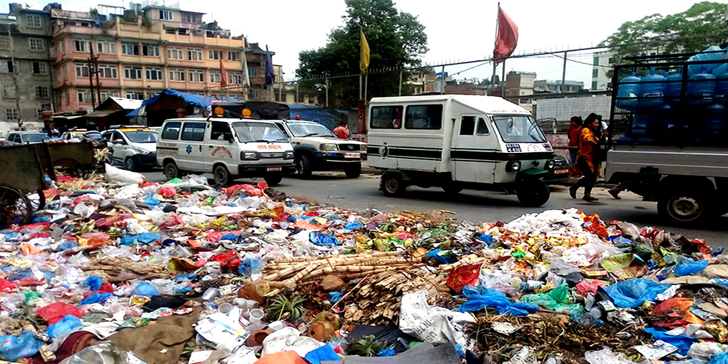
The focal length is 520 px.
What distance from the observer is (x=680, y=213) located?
786 cm

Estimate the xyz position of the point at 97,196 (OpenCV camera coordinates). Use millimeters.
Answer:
(-4877, 272, 9500)

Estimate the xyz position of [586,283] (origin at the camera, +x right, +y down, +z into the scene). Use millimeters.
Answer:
(2004, 908, 4668)

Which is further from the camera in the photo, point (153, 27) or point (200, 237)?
point (153, 27)

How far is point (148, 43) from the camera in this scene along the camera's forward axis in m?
58.0

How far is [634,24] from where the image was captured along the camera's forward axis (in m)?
29.8

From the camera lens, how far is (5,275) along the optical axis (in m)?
5.22

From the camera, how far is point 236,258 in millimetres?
5668

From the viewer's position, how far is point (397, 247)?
6.28 meters

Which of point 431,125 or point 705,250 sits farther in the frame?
point 431,125

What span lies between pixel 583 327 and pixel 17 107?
219ft

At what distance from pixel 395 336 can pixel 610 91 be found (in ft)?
38.1

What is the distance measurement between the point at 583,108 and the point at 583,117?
0.27 metres

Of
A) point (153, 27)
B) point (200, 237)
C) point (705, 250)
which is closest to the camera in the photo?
point (705, 250)

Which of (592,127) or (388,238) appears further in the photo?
(592,127)

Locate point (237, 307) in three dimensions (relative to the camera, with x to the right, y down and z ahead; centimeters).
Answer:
(-106, 105, 434)

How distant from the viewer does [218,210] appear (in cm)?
870

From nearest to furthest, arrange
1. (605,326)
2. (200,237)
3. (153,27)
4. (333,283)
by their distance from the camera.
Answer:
(605,326)
(333,283)
(200,237)
(153,27)

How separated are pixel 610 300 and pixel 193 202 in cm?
742

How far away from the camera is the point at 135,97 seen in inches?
2218

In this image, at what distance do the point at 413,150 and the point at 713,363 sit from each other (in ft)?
26.1

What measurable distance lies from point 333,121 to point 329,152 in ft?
26.4

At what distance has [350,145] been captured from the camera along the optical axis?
1571cm
